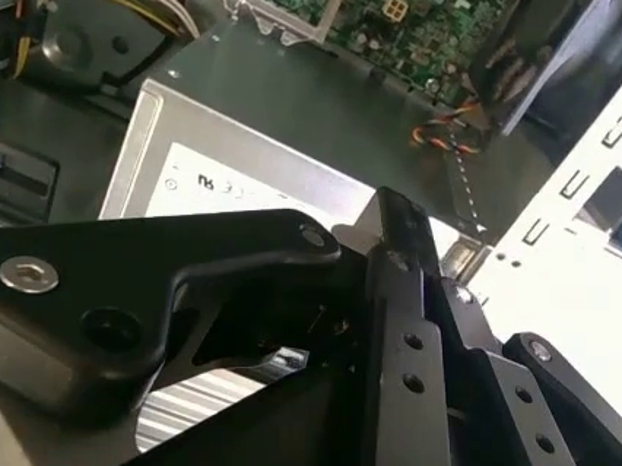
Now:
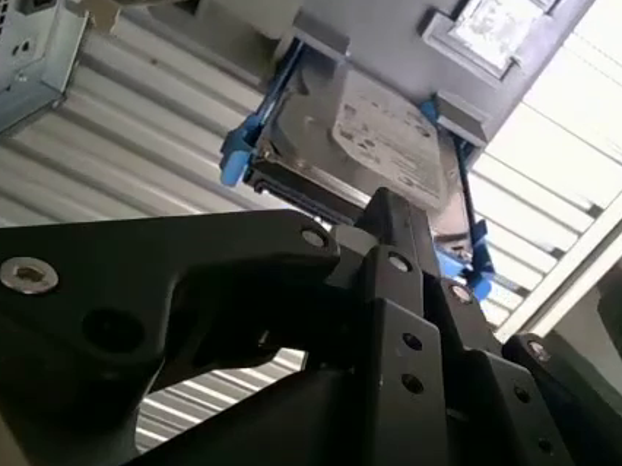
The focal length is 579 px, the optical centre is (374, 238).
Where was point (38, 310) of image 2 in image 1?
on the gripper
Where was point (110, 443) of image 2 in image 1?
on the gripper
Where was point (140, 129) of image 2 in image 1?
hidden
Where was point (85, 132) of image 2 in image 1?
hidden
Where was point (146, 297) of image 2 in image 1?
on the gripper
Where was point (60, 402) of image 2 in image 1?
on the gripper
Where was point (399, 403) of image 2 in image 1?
on the gripper
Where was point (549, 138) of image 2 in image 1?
out of view
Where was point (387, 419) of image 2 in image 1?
on the gripper
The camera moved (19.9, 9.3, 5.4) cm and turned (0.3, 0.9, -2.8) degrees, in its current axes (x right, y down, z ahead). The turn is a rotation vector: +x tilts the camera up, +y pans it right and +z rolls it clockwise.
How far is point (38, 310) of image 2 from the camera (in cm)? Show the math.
Match in image 1: it moves with the camera, so can't triangulate
Depth ≈ 6.6 cm
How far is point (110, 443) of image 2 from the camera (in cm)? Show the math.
Match in image 1: it moves with the camera, so can't triangulate
Depth ≈ 6.8 cm
